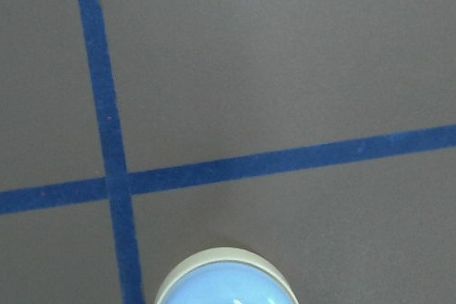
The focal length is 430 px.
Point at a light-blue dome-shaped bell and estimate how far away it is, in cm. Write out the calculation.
Location: (223, 290)
Edges: (159, 291), (291, 291)
Span in pixels = 291 − 159 = 132 px
Physical span ≈ 5.4 cm
Distance = focal length × physical span ÷ span in pixels = 430 × 5.4 ÷ 132 = 17.6 cm
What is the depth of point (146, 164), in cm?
19.2
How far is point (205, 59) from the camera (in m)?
0.194
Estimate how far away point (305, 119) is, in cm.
19.3
